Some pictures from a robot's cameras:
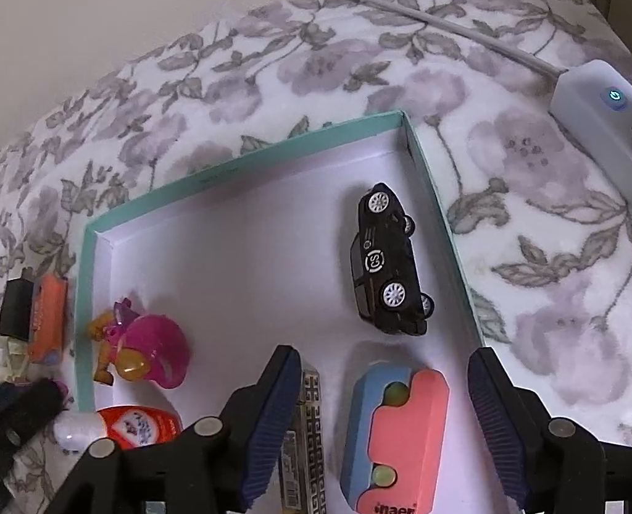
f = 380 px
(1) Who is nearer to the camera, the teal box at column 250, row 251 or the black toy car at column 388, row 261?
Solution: Going with the black toy car.
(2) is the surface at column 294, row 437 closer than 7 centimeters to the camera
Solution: no
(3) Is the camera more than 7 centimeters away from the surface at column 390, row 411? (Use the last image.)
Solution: yes
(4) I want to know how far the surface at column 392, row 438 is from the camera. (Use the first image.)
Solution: Estimated at 14.5 centimeters.
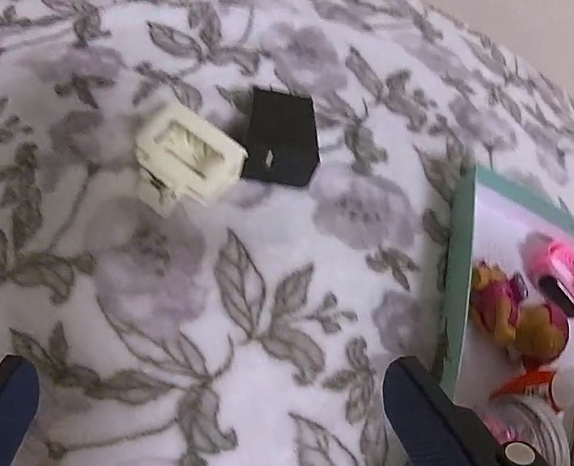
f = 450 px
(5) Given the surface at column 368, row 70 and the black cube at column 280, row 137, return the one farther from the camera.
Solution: That would be the surface at column 368, row 70.
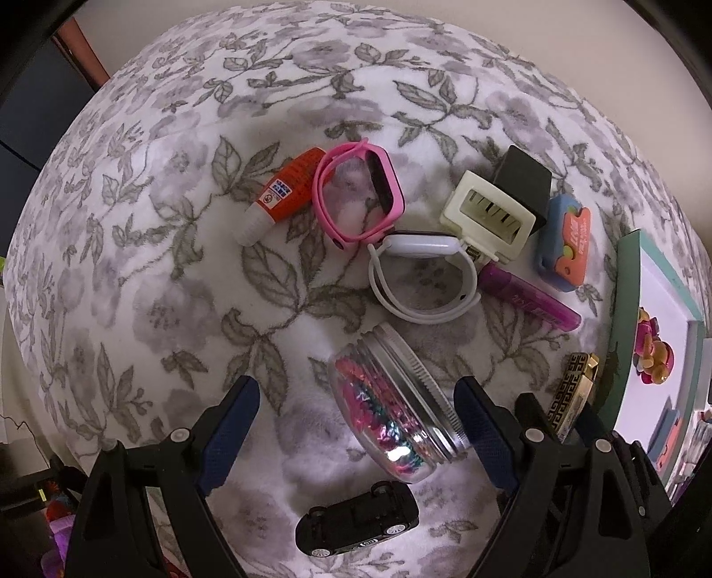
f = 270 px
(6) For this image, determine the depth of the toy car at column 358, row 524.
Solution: Around 11.3 centimeters.
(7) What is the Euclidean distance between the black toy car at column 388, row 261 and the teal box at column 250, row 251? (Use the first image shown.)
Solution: Looks like 9.2 centimeters.
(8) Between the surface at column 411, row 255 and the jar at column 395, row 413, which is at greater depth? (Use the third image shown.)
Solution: the surface at column 411, row 255
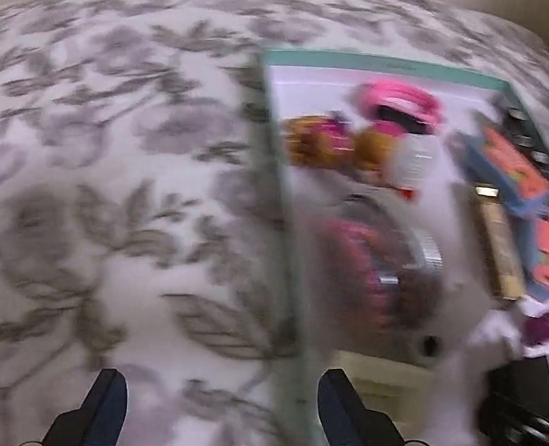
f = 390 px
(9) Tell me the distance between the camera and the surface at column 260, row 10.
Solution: About 35.9 centimeters.
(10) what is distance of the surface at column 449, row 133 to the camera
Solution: That's 28.7 centimeters.
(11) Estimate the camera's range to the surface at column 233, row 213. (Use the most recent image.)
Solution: Roughly 23.2 centimeters.
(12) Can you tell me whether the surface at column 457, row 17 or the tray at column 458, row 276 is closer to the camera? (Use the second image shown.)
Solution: The tray at column 458, row 276, by the look of it.
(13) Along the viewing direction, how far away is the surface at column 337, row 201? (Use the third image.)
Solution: I'd estimate 16.4 centimeters.
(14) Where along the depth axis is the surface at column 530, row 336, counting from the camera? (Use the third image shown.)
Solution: Around 15.1 centimeters.
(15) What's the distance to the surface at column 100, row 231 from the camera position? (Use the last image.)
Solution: Roughly 21.8 centimeters from the viewpoint.
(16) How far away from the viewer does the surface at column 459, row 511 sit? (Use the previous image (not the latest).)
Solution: 13.5 centimeters or so.
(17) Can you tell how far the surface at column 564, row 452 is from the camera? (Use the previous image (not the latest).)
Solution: I'd estimate 5.8 centimeters.
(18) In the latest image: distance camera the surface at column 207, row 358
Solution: About 18.7 centimeters.
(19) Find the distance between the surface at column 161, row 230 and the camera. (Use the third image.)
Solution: About 16.2 centimeters from the camera.
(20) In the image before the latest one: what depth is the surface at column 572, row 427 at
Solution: The camera is 12.6 centimeters from the surface at column 572, row 427.
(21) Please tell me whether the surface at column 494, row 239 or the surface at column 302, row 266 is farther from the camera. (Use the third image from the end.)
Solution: That's the surface at column 494, row 239.
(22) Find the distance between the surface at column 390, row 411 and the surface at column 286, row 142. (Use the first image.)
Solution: Looks like 15.0 centimeters.
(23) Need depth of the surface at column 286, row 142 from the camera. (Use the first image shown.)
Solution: 20.8 centimeters, roughly.
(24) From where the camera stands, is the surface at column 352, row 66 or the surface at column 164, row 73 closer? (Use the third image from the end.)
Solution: The surface at column 164, row 73 is closer.
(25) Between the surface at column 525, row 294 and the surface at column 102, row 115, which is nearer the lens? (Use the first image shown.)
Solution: The surface at column 525, row 294 is closer.
